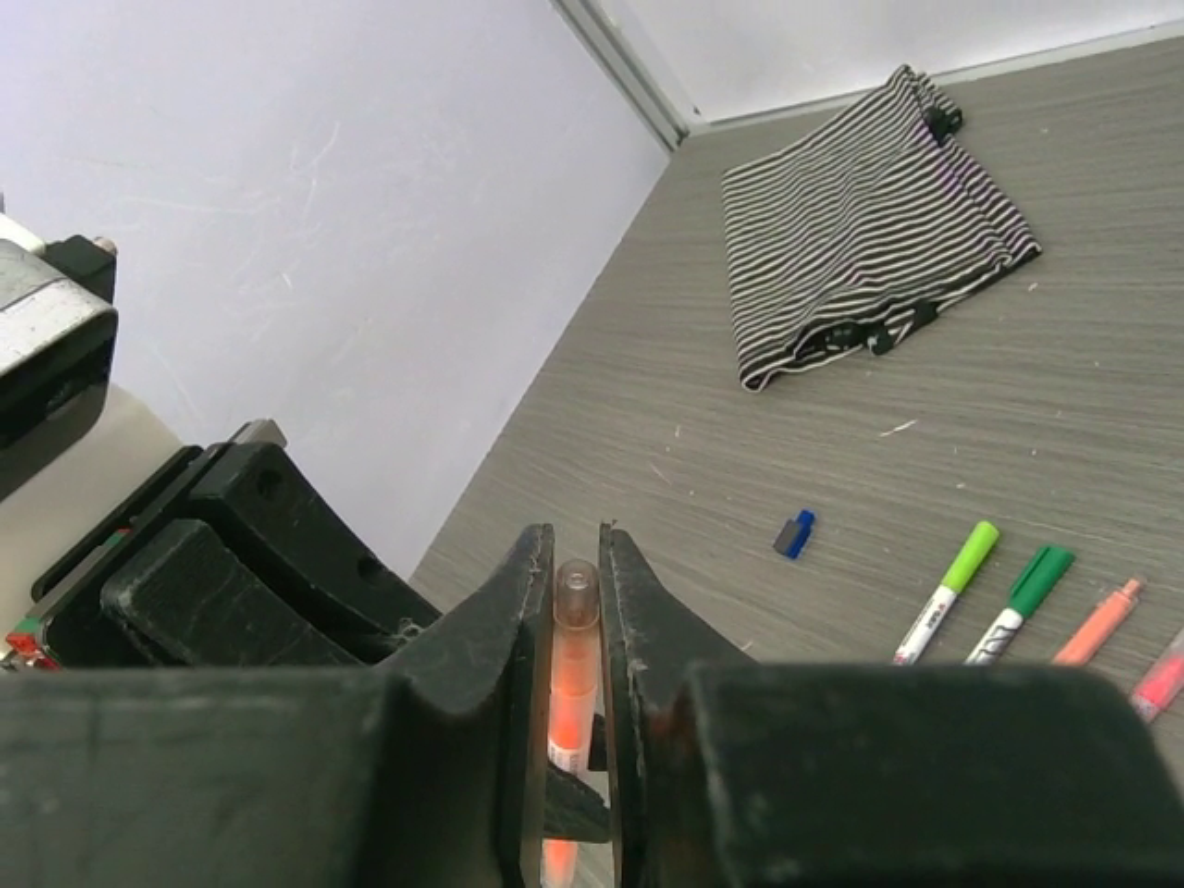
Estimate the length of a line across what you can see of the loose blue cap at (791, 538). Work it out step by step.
Physical size ≈ 3.5 cm
Edge pixels: (783, 556), (806, 510)
Size in pixels = √((806 − 783)² + (556 − 510)²) = 51 px
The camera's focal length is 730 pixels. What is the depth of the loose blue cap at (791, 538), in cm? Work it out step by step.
Depth = focal length × physical size / size in pixels = 730 × 3.5 / 51 = 50.1 cm
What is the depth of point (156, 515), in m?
0.156
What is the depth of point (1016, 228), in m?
0.482
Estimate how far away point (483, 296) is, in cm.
80.8
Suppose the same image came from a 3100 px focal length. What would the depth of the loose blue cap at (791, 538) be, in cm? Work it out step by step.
Depth = focal length × physical size / size in pixels = 3100 × 3.5 / 51 = 212.7 cm
